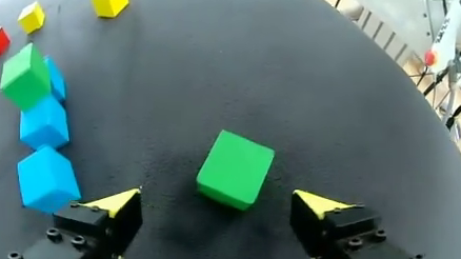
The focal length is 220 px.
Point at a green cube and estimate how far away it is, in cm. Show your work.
Location: (237, 165)
Edge pixels: (206, 159), (262, 183)
Span in pixels = √((262 − 206)² + (183 − 159)²) = 61 px
Real span ≈ 3.1 cm
Depth = focal length × real span / span in pixels = 220 × 3.1 / 61 = 11.2 cm
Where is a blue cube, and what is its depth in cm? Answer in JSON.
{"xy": [47, 180], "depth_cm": 9.8}
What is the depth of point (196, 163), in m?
0.139
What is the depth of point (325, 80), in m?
0.177
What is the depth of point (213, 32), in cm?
20.6
